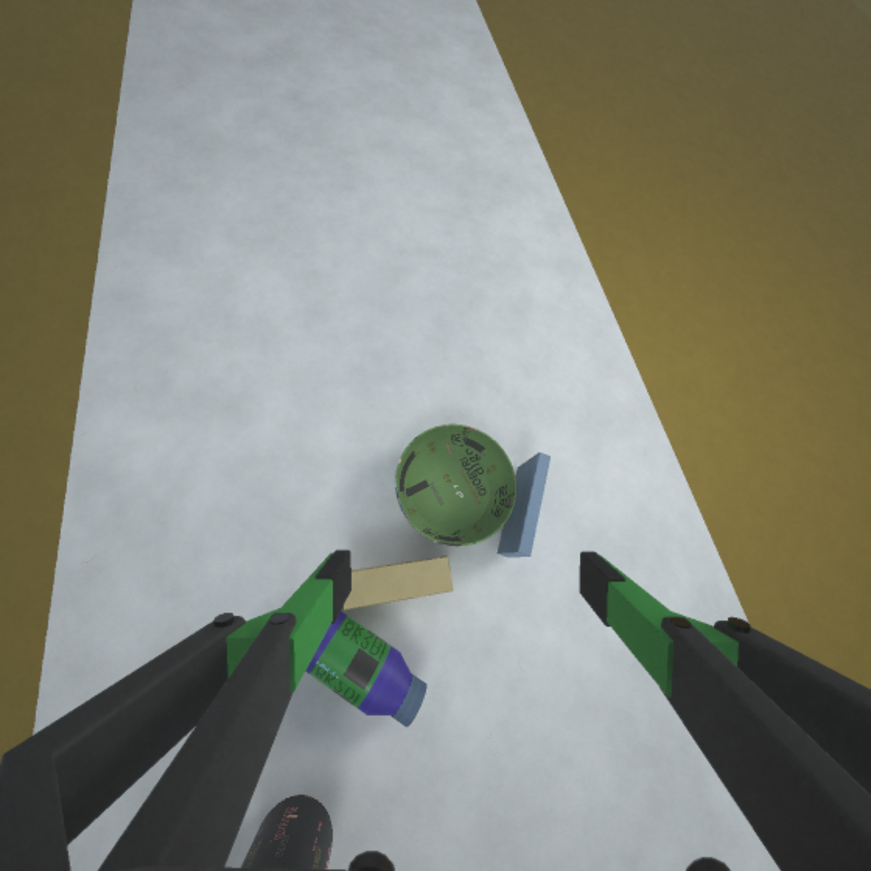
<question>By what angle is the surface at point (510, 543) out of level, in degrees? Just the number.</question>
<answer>90</answer>
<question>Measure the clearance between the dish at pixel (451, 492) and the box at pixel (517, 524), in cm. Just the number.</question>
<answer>0.5</answer>
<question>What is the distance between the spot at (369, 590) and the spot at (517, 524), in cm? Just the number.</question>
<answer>13.5</answer>
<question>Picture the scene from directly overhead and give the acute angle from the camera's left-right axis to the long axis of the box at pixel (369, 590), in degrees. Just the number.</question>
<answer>8</answer>
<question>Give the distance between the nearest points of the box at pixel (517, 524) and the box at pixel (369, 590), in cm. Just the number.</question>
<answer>5.4</answer>
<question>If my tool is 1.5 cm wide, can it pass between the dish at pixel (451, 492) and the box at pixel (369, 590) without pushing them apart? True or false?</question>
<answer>false</answer>
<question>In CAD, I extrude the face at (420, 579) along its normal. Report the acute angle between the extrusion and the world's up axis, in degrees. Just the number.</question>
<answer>0</answer>
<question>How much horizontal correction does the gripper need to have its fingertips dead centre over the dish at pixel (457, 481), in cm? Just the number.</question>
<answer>7.7</answer>
